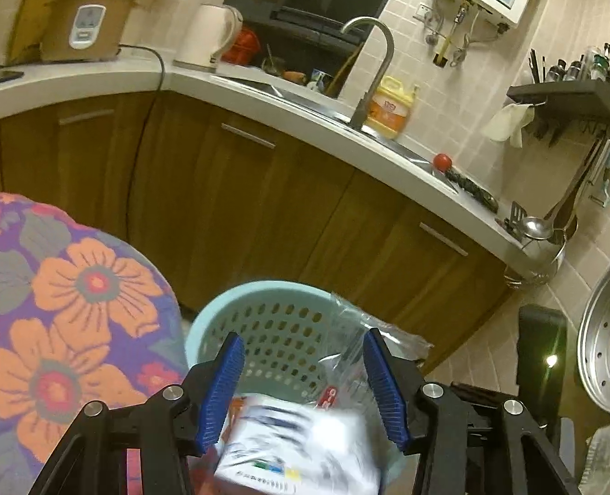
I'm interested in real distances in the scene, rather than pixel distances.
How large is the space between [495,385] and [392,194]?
500mm

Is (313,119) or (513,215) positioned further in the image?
(513,215)

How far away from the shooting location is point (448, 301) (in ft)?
2.126

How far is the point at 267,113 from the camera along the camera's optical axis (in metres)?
0.556

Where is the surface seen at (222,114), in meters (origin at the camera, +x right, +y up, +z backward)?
(-0.189, 0.311, -0.586)

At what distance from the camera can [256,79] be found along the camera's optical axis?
95.7cm

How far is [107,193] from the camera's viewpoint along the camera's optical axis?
0.578m

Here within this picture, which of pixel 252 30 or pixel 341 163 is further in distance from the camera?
pixel 252 30

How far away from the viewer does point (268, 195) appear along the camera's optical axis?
654 millimetres

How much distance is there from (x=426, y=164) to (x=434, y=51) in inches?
18.95

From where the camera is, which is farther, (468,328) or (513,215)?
(468,328)

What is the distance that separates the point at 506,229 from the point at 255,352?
682 millimetres

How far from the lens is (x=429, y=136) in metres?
0.980

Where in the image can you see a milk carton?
(301,458)

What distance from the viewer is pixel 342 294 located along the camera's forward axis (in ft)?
2.370

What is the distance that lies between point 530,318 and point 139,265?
0.284 meters

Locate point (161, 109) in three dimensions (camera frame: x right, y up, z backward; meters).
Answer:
(-0.362, 0.356, -0.592)

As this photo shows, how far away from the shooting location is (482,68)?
2.558 ft

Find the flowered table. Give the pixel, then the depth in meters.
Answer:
(75,293), 0.159 meters
